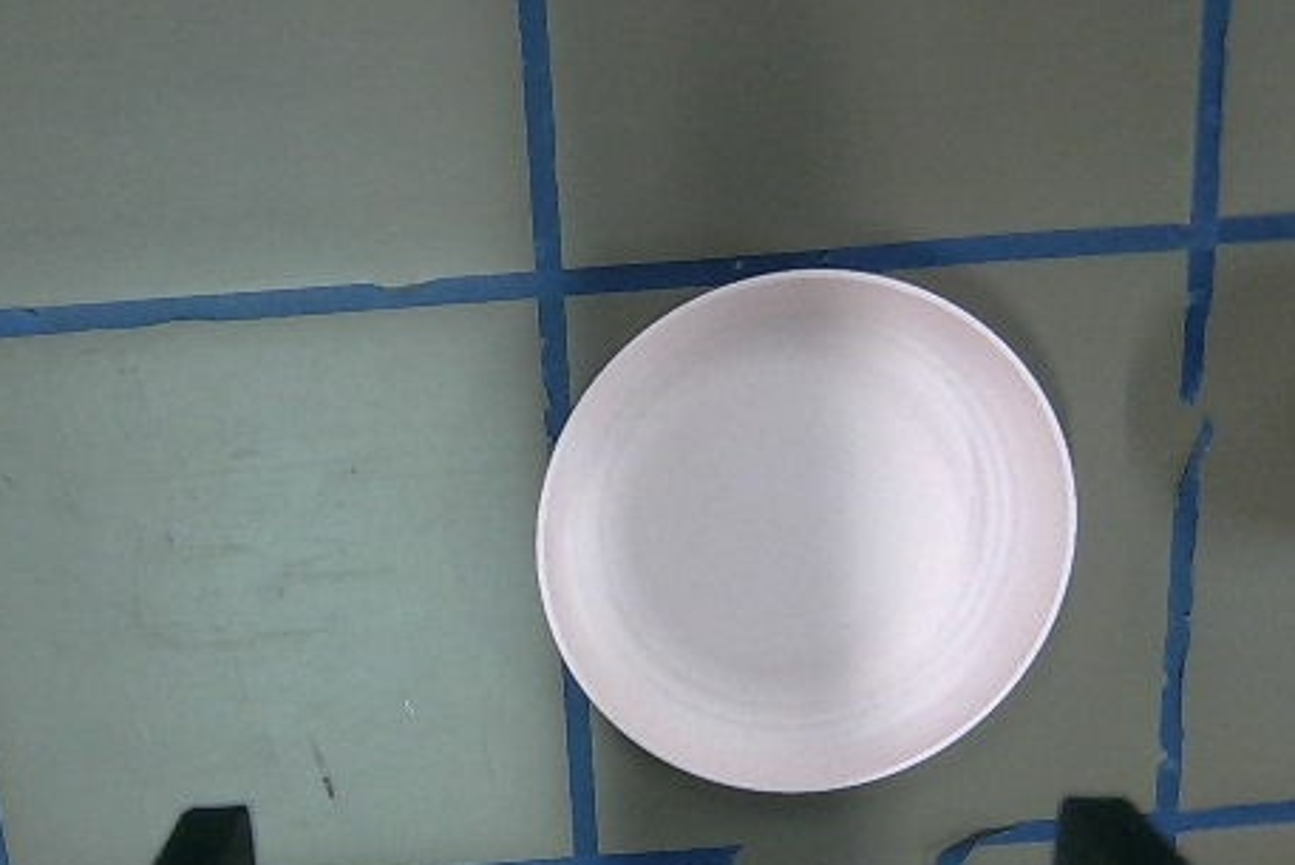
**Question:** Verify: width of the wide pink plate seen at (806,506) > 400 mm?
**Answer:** No

